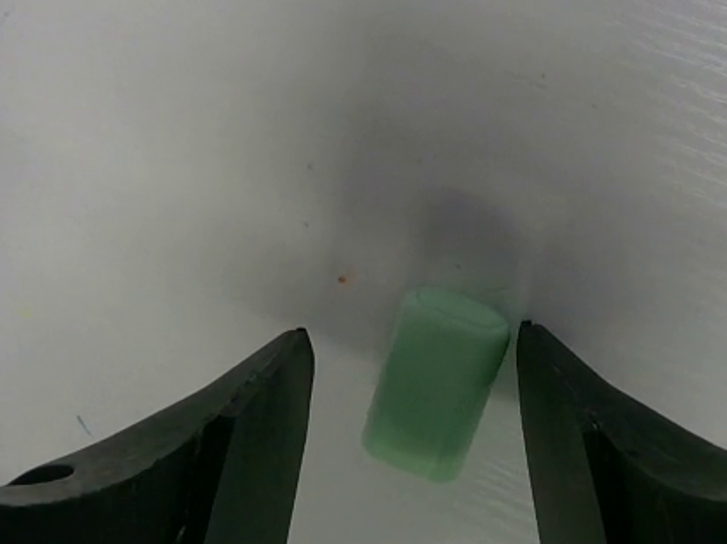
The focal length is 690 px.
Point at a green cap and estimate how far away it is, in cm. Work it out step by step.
Position in the image: (435, 384)
Endpoints: (399, 468), (467, 295)
Apparent size = √((467 − 399)² + (468 − 295)²) = 186 px
Real size ≈ 4.1 cm
Distance = focal length × real size ÷ apparent size = 690 × 4.1 ÷ 186 = 15.2 cm
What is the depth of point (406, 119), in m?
0.14
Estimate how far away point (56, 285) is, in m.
0.19
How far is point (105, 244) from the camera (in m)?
0.18
